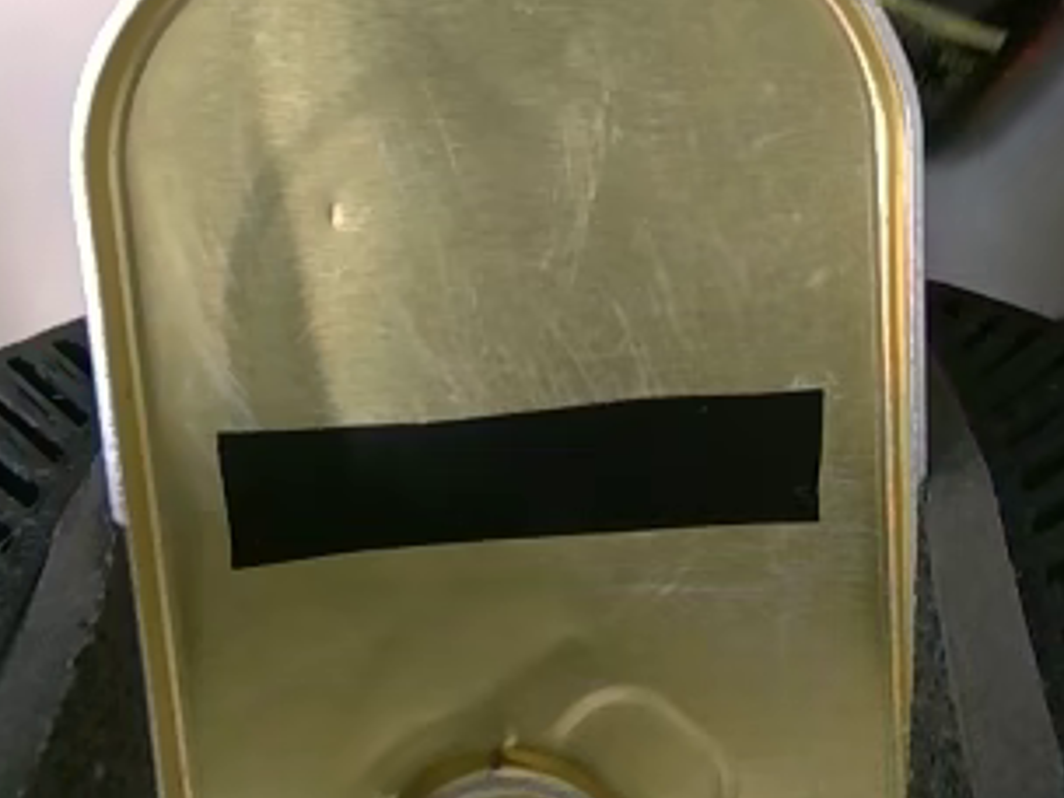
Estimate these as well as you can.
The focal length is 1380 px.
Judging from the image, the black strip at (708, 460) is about 4 cm long.
